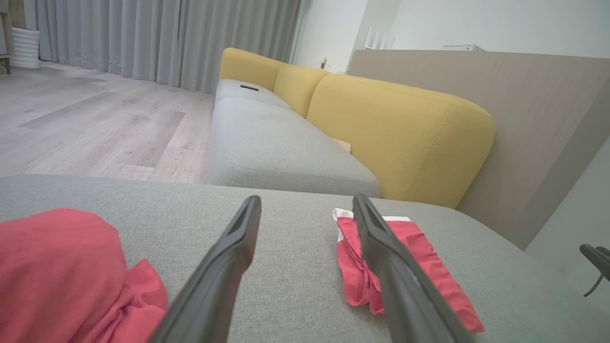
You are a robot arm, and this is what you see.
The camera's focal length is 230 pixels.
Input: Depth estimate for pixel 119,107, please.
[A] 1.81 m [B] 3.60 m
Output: [A]
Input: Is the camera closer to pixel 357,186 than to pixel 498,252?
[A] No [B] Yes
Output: [A]
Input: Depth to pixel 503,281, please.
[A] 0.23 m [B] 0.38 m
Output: [B]
